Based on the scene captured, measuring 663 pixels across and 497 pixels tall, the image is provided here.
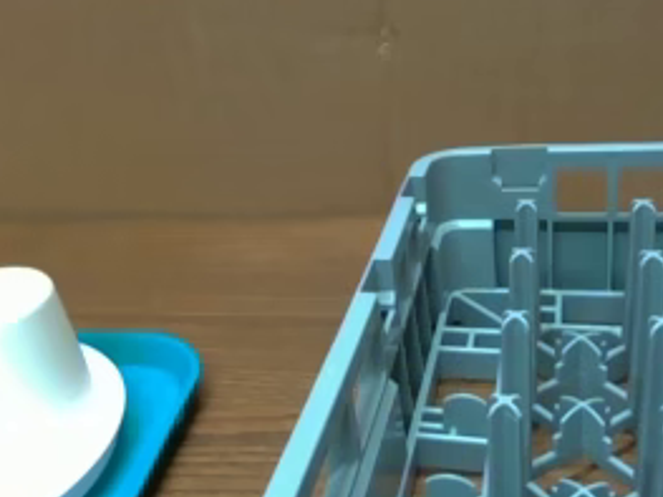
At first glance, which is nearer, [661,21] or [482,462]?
[482,462]

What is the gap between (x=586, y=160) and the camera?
43.2 centimetres

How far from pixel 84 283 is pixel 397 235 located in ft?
1.036

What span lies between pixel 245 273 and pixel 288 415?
0.572 feet

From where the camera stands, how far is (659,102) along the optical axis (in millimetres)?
566

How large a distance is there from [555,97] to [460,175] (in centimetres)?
16.7

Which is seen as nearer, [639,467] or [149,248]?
[639,467]

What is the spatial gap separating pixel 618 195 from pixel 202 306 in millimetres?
267

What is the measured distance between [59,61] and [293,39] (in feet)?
0.654

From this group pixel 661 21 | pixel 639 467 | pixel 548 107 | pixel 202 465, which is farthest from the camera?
pixel 548 107

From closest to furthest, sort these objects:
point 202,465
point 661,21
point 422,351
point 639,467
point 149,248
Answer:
point 639,467 < point 202,465 < point 422,351 < point 661,21 < point 149,248

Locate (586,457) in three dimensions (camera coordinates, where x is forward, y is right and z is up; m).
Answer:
(0.372, 0.114, -0.094)

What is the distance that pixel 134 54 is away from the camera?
0.634 meters

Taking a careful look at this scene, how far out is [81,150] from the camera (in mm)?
686

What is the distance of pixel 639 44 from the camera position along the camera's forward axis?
553 mm

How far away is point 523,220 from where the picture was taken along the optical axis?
1.497 feet

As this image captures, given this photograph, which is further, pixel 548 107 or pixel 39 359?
pixel 548 107

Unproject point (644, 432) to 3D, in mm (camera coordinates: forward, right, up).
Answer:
(351, 132, -78)

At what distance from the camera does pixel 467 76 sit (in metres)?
0.588

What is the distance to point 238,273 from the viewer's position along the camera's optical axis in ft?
1.905

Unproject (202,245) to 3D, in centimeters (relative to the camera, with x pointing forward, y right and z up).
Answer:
(62.9, -10.0, 0.2)

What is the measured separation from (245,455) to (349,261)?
0.209 m

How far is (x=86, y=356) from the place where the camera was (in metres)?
0.429
